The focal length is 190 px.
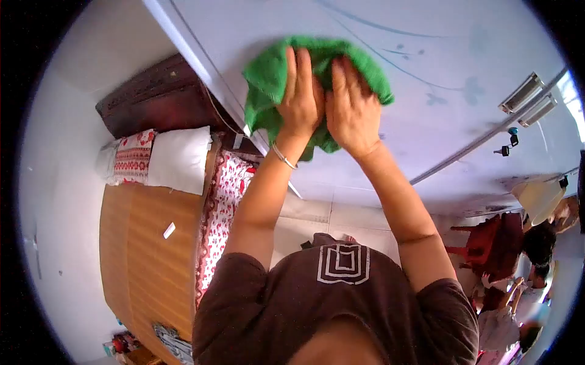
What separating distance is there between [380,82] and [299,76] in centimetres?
9.7

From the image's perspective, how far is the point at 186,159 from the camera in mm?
1058

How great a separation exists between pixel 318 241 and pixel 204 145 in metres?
0.959

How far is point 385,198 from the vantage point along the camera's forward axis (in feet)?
0.960

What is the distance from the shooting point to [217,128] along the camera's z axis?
107.5 centimetres

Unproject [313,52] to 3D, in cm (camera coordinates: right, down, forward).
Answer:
(0.7, -15.8, 16.9)

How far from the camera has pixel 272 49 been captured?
0.479ft

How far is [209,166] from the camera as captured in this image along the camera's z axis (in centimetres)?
106.7

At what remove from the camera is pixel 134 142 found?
3.594 feet

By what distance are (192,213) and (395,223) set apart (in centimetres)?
117.9

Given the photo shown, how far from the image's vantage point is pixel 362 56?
0.157m

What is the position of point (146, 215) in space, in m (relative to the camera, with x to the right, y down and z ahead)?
(-1.332, 0.193, 1.118)

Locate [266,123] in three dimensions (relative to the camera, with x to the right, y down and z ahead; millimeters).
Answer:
(-77, -130, 333)

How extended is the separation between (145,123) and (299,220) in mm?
1644

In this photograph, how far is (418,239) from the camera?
282 millimetres

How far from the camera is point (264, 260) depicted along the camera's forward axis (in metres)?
0.324
